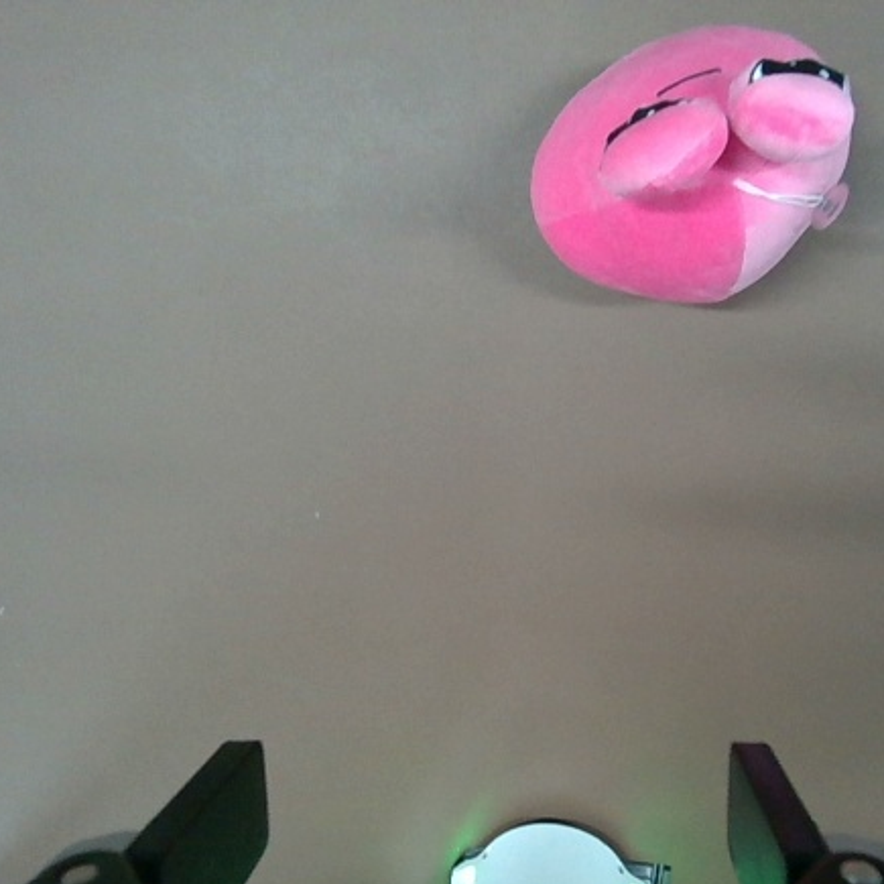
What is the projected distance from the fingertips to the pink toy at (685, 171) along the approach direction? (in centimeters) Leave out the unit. 19.9
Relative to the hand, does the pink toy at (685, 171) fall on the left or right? right
